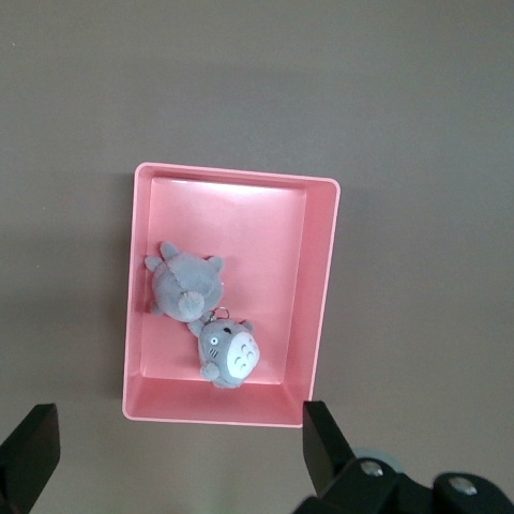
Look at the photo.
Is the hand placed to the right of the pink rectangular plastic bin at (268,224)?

No

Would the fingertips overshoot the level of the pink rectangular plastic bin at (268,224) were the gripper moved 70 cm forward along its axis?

Yes

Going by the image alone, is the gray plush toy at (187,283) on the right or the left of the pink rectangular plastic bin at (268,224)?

Left

